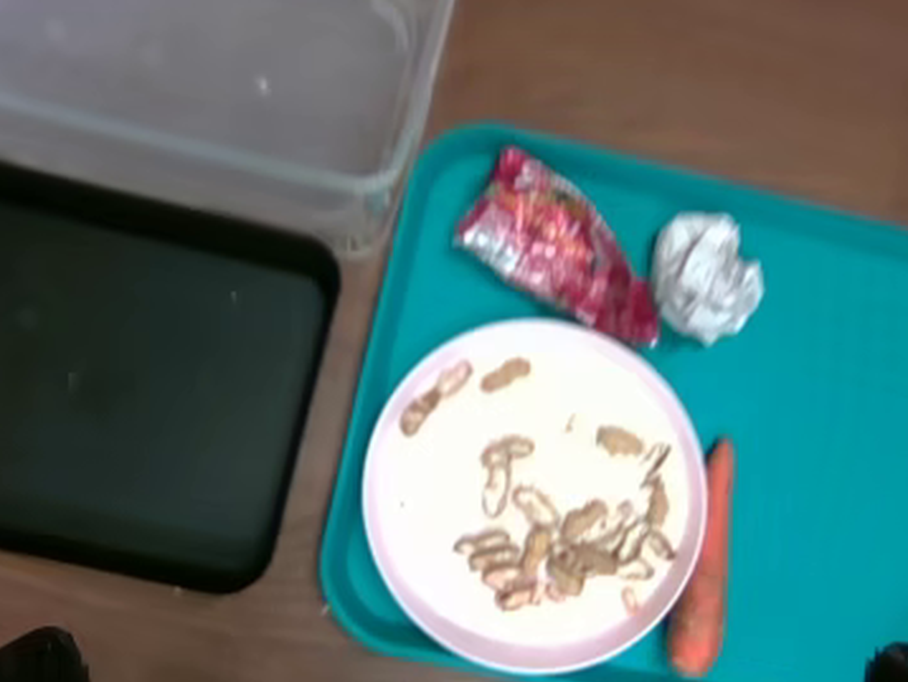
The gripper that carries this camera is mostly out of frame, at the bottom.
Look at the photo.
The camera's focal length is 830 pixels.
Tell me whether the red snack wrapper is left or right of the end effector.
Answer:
Right.
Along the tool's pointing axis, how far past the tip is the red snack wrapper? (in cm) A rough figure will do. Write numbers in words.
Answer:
Thirty-nine centimetres.
